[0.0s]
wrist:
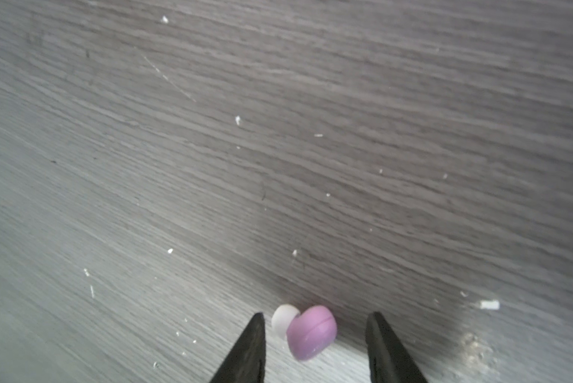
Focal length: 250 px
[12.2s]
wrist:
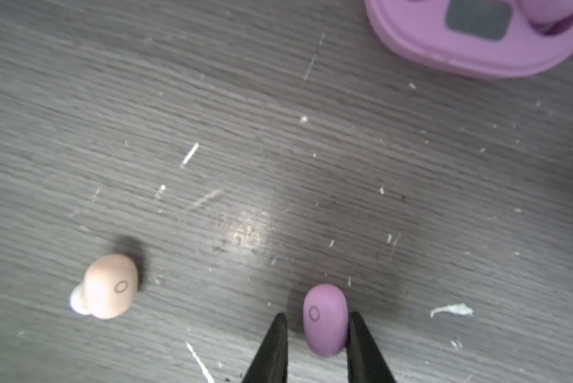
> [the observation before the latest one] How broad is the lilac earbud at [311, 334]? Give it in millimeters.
20 mm, roughly.
